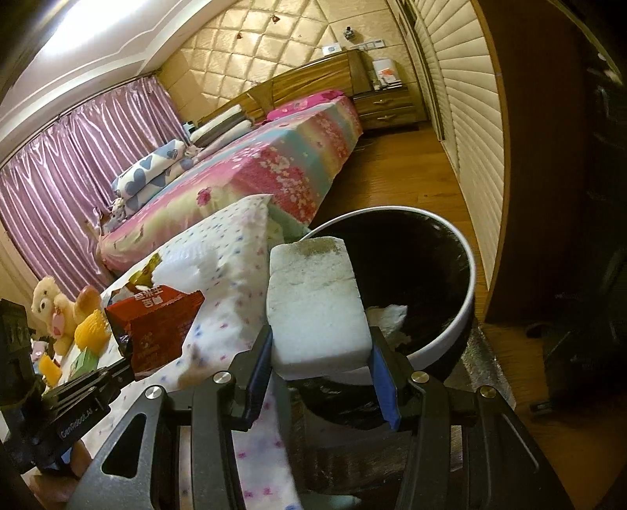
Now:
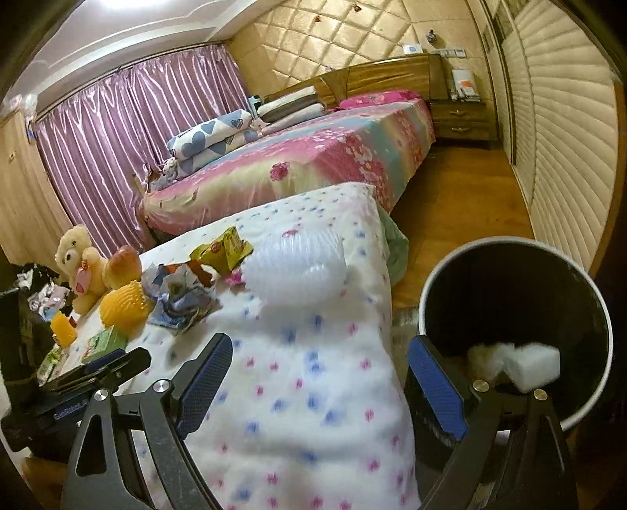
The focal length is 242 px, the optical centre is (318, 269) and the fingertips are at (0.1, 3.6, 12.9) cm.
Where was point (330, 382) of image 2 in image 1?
[203, 341]
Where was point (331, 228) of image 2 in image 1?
[222, 238]
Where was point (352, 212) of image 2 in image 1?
[238, 223]
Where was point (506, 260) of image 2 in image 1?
[376, 227]
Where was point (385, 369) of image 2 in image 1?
[236, 327]
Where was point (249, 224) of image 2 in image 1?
[174, 249]
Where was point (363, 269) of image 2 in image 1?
[234, 264]
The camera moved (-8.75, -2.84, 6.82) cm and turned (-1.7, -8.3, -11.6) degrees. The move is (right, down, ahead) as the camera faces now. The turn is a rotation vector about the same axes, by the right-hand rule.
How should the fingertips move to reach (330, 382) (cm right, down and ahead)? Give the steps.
Same point in image 1: (203, 341)
Lens distortion: too large to triangulate
Depth ≈ 13.1 cm
Right of the camera ≈ 0.7 cm
Down from the camera ≈ 6.6 cm
From the fingertips = (right, down, depth) − fingertips = (0.7, 6.6, 13.1) − (0.1, 3.6, 12.9) = (0.6, 3.0, 0.2) cm
Between the fingers? no
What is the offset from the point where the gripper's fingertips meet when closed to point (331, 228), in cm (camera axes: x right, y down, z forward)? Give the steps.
Same point in image 1: (222, 238)
Lens distortion: too large to triangulate
Depth ≈ 25.6 cm
Right of the camera = (x − centre x) × depth / focal length = (331 − 318) × 25.6 / 242 = 1.4 cm
Down from the camera = (y − centre y) × depth / focal length = (228 − 269) × 25.6 / 242 = -4.3 cm
From the fingertips = (right, down, depth) − fingertips = (1.4, -4.3, 25.6) − (0.1, 3.6, 12.9) = (1.3, -7.9, 12.7) cm
Between the fingers? no
